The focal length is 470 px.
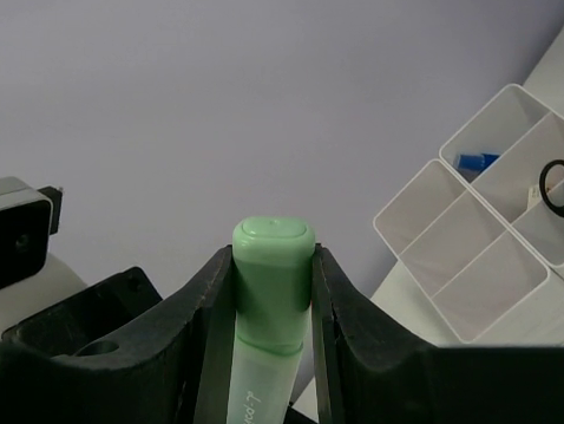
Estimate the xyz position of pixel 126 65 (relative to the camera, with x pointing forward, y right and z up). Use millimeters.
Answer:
(520, -174, 164)

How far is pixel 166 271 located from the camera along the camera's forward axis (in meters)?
0.592

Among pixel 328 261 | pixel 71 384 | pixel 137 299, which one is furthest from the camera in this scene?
pixel 137 299

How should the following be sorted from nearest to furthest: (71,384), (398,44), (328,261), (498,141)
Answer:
(71,384) < (328,261) < (498,141) < (398,44)

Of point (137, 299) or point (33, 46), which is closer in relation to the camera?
point (137, 299)

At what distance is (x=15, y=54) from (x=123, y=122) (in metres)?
0.125

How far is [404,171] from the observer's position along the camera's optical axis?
0.644 m

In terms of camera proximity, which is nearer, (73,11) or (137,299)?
(137,299)

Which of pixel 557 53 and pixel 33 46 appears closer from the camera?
pixel 33 46

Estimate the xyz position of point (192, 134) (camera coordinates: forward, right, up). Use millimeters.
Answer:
(558, -106, 93)

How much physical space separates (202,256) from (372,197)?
24.2cm

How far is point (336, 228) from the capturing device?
639 mm

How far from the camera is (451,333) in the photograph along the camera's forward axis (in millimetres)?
496

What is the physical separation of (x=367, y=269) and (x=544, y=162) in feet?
1.003

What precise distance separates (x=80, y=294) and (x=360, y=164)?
475 millimetres

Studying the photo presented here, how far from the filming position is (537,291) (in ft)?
1.182

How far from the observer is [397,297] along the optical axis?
0.600m

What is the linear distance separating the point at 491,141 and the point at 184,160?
0.342m

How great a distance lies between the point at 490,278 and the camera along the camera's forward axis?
1.333 feet

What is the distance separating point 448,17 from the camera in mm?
606

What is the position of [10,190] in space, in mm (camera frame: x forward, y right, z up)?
(196, -114, 9)

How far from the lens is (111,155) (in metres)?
0.540

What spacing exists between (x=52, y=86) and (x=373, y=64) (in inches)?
15.04
